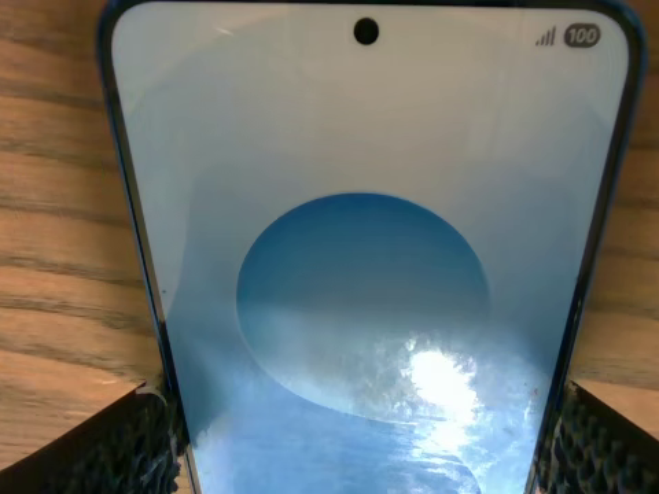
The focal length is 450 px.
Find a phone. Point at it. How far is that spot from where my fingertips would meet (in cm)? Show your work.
Where the fingertips would meet: pixel (364, 405), depth ≈ 9.5 cm
Phone: pixel (372, 143), depth ≈ 6.4 cm
Ahead = object depth − fingertip depth = 6.4 − 9.5 = -3.1 cm
Right of the fingertips ≈ 0.2 cm
Down from the fingertips ≈ -4.9 cm
Total distance = √(ahead² + right² + down²) = √((-3.1)² + 0.2² + (-4.9)²) = 5.8 cm
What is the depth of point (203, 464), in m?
0.096
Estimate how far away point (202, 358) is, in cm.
8.3
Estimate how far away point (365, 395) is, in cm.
8.5
